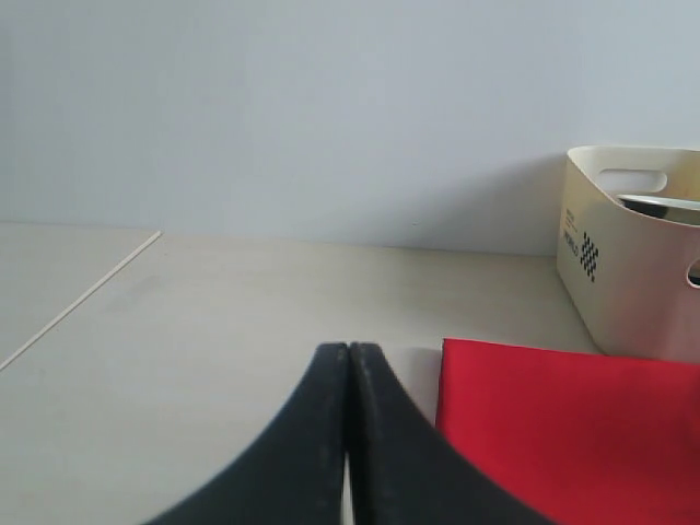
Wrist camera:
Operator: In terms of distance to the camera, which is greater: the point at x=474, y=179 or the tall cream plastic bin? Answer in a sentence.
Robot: Out of the point at x=474, y=179 and the tall cream plastic bin, the one further from the camera is the point at x=474, y=179.
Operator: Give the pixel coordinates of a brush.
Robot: No brush in view, so I can't say.
